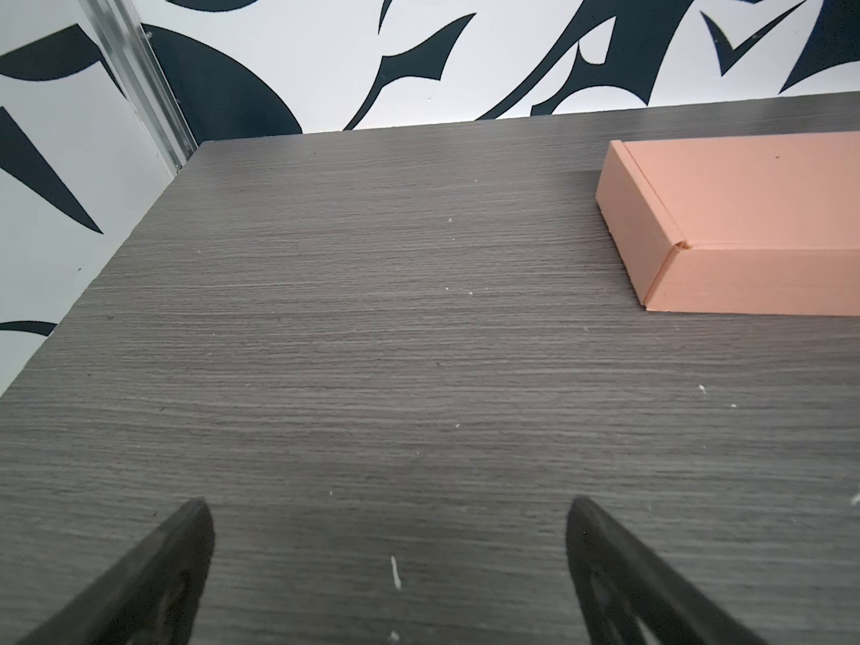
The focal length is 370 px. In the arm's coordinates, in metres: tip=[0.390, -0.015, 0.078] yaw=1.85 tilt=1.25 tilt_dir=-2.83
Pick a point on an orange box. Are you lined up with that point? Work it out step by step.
Orange box: pixel (752, 224)
Going straight down, the gripper lands at: (400, 584)
Error right in the image ≈ 0.182 m
Error up in the image ≈ 0.124 m
Image right, in the arm's axes = (cos(yaw), sin(yaw)) = (cos(1.85), sin(1.85)) = (-0.276, 0.961)
Image up, in the arm's axes = (-sin(yaw), cos(yaw)) = (-0.961, -0.276)
Move = error right × image right + error up × image up = 0.182 × (-0.276, 0.961) + 0.124 × (-0.961, -0.276) = (-0.169, 0.141) m
Goal = tip + move = (0.390, -0.015) + (-0.169, 0.141) = (0.221, 0.126) m
Length of the move = √((-0.169)² + 0.141²) = 0.220 m
Lined up (within 0.02 m)? 0.220 ≥ 0.02, so no
